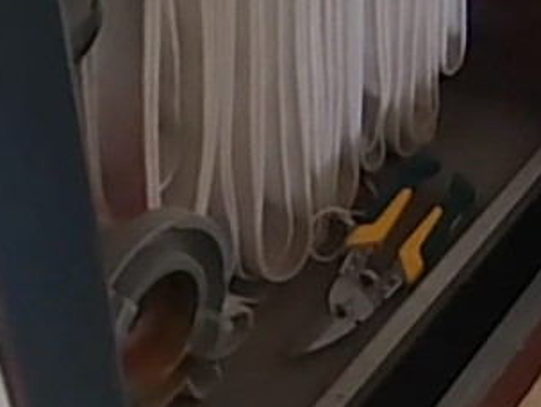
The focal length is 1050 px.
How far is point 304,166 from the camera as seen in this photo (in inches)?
27.85

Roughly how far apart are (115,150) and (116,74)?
0.04 meters

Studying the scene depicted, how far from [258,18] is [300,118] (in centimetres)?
9.8

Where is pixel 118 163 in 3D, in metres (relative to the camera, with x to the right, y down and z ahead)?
(-0.073, -0.019, 0.522)

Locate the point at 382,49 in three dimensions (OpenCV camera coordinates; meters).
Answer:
(0.079, -0.109, 0.742)

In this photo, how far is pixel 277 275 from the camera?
726mm

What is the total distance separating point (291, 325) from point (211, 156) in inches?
5.80

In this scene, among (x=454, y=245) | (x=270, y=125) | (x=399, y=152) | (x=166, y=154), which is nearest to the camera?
(x=166, y=154)

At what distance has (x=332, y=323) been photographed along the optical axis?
0.70 meters

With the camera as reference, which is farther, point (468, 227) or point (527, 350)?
point (468, 227)

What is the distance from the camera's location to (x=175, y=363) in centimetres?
49.1

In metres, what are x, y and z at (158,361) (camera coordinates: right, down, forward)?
(-0.051, 0.072, 0.484)

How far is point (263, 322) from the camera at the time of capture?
699 mm

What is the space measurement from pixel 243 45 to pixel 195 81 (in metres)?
0.05

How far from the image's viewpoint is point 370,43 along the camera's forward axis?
728 mm

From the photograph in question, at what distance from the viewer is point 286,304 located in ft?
2.34

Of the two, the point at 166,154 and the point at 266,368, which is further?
the point at 266,368

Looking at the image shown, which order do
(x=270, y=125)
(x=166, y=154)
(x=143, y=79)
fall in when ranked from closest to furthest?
(x=143, y=79), (x=166, y=154), (x=270, y=125)

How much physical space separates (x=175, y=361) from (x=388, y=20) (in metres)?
0.33

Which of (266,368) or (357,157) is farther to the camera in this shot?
(357,157)

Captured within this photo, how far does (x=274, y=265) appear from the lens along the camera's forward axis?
2.367ft

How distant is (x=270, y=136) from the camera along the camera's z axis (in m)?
0.67

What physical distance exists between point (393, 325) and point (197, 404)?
13.4 centimetres
